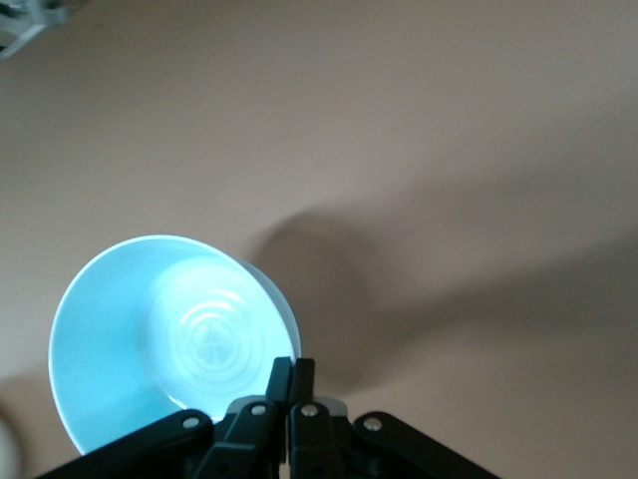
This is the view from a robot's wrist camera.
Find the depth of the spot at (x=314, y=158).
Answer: It's about 24.7 centimetres away.
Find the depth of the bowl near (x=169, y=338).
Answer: It's about 21.3 centimetres away.
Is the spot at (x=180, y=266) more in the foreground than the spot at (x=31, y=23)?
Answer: yes
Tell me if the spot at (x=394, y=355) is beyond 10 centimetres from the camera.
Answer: yes
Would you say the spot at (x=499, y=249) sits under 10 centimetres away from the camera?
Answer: no
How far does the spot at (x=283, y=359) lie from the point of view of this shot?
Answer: Its depth is about 15.5 centimetres.
